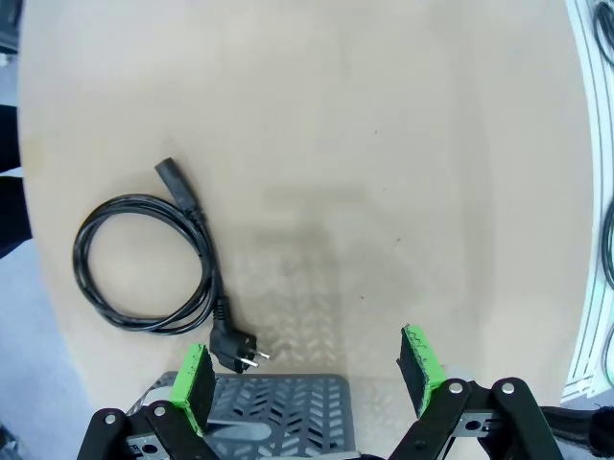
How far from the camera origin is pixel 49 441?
1.727m

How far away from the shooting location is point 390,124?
0.258m

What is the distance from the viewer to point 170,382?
0.312 metres

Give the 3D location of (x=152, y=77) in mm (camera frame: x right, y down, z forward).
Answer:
(-142, -151, 259)

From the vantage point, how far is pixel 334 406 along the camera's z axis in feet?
0.876

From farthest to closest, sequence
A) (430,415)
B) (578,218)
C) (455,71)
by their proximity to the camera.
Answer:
(578,218) → (455,71) → (430,415)

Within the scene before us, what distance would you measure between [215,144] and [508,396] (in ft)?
0.872

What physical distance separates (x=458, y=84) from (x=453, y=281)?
16.8 centimetres

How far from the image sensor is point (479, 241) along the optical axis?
276 millimetres

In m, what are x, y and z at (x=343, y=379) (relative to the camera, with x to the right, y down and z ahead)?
(0.030, 0.128, 0.314)

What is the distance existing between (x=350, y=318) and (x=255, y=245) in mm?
105

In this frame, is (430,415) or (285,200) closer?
(430,415)

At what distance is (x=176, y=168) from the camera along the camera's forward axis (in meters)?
0.265

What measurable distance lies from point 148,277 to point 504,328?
13.66 inches

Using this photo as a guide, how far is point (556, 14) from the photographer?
21.3 cm

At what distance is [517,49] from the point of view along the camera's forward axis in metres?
0.230

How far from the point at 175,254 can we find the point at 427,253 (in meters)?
0.222

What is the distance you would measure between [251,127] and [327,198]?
85 millimetres

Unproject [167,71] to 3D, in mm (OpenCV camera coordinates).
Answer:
(-127, -153, 257)

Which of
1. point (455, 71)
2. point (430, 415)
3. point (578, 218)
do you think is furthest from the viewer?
point (578, 218)

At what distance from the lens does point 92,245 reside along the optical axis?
303mm

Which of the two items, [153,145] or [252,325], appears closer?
[153,145]

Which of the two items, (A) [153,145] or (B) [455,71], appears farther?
(A) [153,145]
